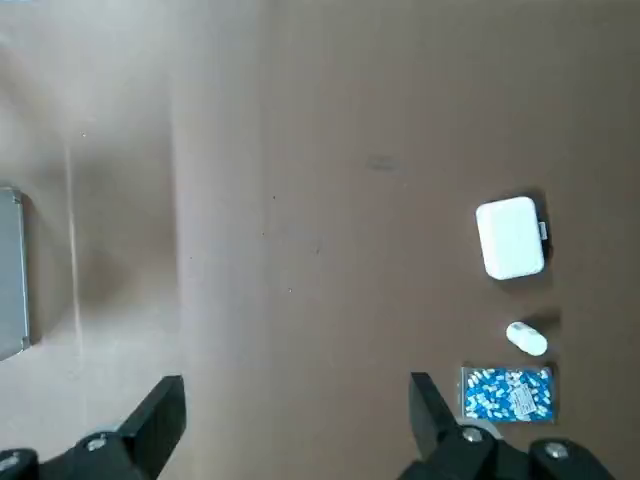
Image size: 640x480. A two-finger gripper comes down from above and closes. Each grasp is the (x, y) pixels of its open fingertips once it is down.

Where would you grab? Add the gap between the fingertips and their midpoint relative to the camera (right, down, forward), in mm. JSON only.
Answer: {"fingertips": [[515, 352], [536, 322]], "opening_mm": 51, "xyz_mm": [287, 135, 540]}

